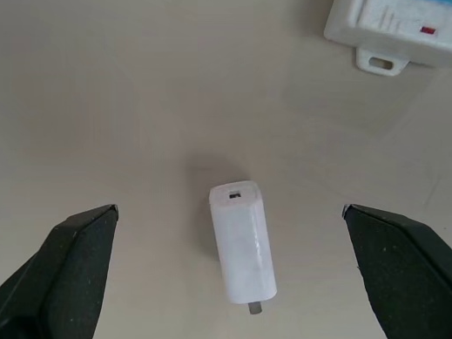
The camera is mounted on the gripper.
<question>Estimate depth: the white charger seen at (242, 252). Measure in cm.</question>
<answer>About 14.3cm.</answer>
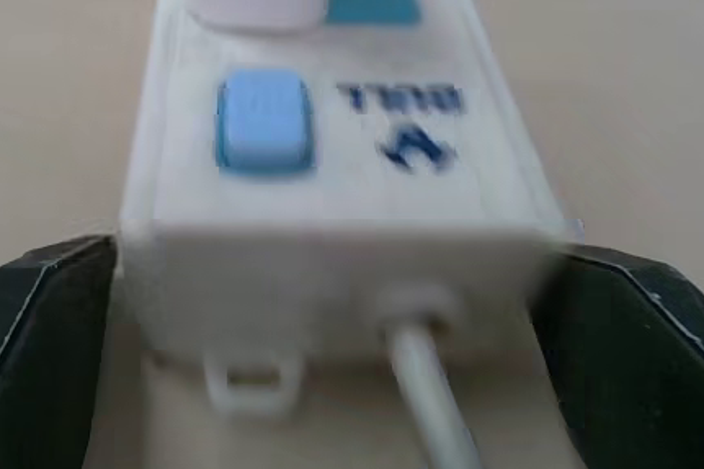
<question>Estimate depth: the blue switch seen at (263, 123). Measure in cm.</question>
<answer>About 9.1cm.</answer>
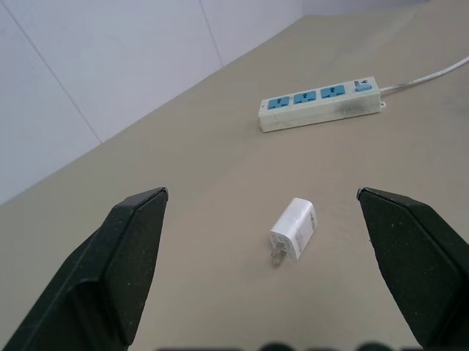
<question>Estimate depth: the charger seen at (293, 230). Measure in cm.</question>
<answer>About 24.3cm.</answer>
